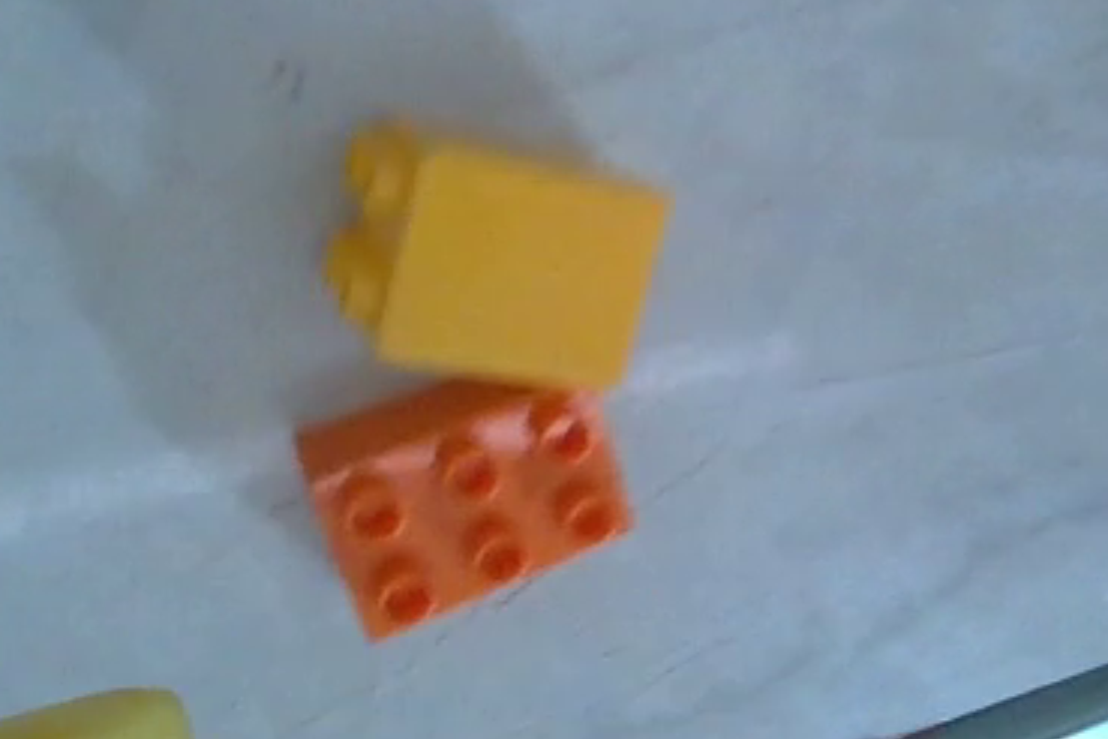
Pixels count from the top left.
Width across the orange lego at [460, 488], please.
(a) 46 mm
(b) 31 mm
a
Before I go further, how long is the yellow lego at [487, 262]?
(a) 73 mm
(b) 45 mm
b
need width of the yellow lego at [487, 262]
(a) 32 mm
(b) 11 mm
(c) 19 mm
(d) 7 mm
a
Estimate the distance between the camera and the orange lego at [460, 488].
(a) 530 mm
(b) 189 mm
(c) 317 mm
b
Length of the straight line joining the orange lego at [460, 488] and the yellow lego at [487, 262]?
(a) 42 mm
(b) 26 mm
a
